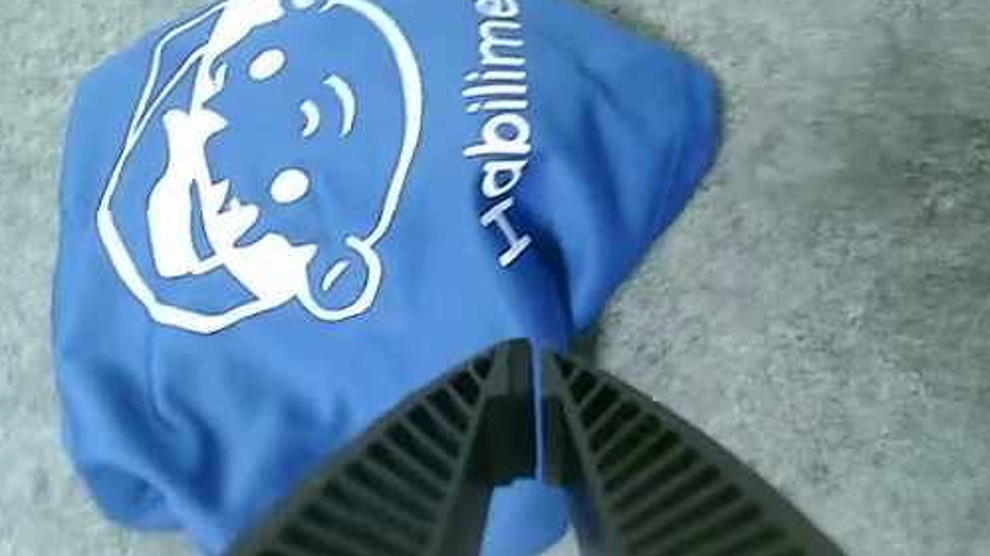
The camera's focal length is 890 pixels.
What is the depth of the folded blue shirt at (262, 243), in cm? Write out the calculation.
True size ≈ 22.6 cm
Opposite edges: (56, 365), (627, 28)
Size in pixels = √((627 − 56)² + (365 − 28)²) = 663 px
Depth = focal length × true size ÷ size in pixels = 890 × 22.6 ÷ 663 = 30.3 cm
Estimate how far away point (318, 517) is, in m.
0.095
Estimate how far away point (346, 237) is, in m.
0.286
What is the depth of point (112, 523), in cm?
35.6
